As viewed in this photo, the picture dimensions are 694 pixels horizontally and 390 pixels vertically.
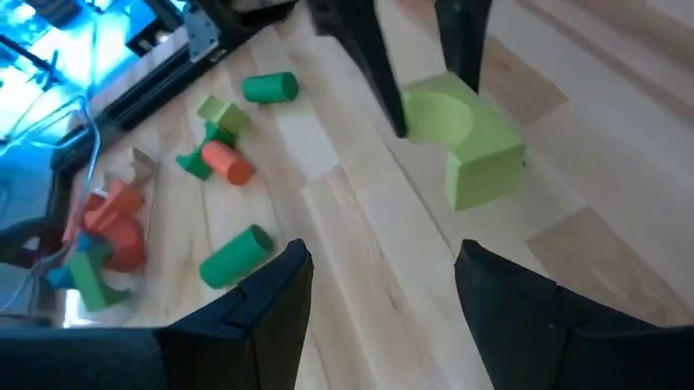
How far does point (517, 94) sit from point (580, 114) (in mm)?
48

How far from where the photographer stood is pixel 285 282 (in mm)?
76

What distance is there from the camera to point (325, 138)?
1.144 feet

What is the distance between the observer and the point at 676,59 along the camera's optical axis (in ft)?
0.772

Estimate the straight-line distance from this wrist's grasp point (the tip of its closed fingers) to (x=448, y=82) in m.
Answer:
0.100

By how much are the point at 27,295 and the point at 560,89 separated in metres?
0.620

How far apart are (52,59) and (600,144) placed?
183.38 inches

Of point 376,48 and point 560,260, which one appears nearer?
point 376,48

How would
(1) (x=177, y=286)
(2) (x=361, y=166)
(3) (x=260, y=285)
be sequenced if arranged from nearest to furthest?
(3) (x=260, y=285) → (2) (x=361, y=166) → (1) (x=177, y=286)

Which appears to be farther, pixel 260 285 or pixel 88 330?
pixel 260 285

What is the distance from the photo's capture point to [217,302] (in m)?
0.067

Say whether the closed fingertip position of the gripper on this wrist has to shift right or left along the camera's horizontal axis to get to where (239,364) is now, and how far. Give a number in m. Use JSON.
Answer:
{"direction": "left", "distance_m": 0.027}

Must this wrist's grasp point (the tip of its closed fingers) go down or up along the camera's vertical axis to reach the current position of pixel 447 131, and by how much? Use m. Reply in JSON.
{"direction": "up", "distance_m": 0.052}

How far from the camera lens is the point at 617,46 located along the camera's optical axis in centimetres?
25.7

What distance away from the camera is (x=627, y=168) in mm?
220

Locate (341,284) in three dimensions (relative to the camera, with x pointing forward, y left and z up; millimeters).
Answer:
(273, 7, -67)

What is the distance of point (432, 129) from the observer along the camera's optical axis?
0.177 metres

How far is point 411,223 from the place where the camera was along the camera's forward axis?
0.885 ft

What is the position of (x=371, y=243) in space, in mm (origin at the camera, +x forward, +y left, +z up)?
(277, -16, -35)

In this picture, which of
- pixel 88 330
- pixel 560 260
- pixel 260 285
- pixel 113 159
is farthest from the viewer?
pixel 113 159

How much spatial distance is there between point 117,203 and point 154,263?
9.7cm

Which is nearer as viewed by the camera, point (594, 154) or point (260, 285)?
point (260, 285)

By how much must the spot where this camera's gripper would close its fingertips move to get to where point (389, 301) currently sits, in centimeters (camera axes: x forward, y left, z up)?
(14.2, -1.8, -5.5)

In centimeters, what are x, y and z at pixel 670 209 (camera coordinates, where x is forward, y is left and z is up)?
(20.1, -18.6, -0.6)

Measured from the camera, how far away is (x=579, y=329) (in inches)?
2.25

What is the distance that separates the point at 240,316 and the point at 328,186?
0.261 metres

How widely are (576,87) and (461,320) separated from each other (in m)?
0.190
